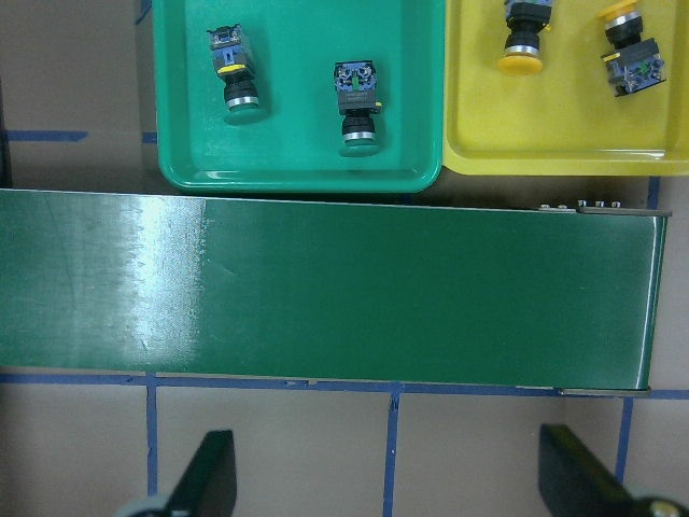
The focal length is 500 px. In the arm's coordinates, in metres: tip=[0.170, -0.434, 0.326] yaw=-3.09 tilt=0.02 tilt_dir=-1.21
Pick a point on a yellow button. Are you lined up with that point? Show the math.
Yellow button: at (512, 65)
Where the gripper would land: (364, 303)
Error right in the image ≈ 0.137 m
Error up in the image ≈ 0.206 m
Image right, in the arm's axes = (cos(yaw), sin(yaw)) = (cos(-3.09), sin(-3.09)) = (-0.999, -0.052)
Image up, in the arm's axes = (-sin(yaw), cos(yaw)) = (0.052, -0.999)
Move = error right × image right + error up × image up = 0.137 × (-0.999, -0.052) + 0.206 × (0.052, -0.999) = (-0.126, -0.213) m
New position = tip + move = (0.170, -0.434) + (-0.126, -0.213) = (0.044, -0.647) m
Distance to move = √((-0.126)² + (-0.213)²) = 0.247 m
Lined up (within 0.02 m)? 0.247 ≥ 0.02, so no
